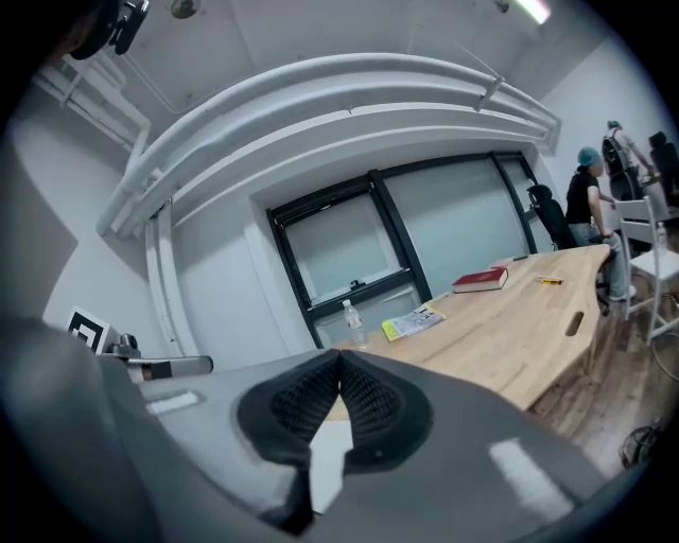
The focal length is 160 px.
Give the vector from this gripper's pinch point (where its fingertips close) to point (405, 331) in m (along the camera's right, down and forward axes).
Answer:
(0.289, 0.203, 0.530)

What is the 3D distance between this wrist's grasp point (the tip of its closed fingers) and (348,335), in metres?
1.229

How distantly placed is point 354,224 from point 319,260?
1.343ft

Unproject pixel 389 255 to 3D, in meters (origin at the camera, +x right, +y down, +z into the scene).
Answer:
(0.407, -0.136, 1.268)

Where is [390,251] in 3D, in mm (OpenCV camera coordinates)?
(416, -162, 1269)

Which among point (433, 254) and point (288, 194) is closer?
point (288, 194)

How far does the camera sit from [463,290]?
0.753 meters

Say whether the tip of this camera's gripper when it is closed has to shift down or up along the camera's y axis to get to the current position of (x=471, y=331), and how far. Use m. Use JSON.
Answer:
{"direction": "down", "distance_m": 0.148}

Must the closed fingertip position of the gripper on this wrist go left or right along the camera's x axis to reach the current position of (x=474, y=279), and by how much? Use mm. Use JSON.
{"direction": "right", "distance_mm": 743}

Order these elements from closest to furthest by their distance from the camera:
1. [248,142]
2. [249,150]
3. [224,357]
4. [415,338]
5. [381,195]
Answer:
[415,338] < [248,142] < [249,150] < [224,357] < [381,195]

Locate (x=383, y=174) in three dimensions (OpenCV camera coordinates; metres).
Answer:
(0.380, -0.848, 1.247)

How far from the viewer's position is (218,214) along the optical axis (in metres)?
0.945

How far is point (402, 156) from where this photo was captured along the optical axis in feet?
3.625

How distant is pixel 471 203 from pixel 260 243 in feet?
6.278

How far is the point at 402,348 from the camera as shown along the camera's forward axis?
548mm

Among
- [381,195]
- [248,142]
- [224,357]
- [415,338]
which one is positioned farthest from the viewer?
[381,195]

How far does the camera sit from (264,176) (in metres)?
0.946

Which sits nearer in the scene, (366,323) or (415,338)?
(415,338)

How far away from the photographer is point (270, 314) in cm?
90.8

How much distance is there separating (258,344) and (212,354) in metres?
0.418

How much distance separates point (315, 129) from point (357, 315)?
1.168 m

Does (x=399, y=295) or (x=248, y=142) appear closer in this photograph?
(x=248, y=142)

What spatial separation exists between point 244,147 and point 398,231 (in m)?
1.211

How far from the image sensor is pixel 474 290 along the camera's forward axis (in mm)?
688

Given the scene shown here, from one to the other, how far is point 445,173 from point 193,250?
91.19 inches

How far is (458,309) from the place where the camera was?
61.8 cm

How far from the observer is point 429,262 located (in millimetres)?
1250
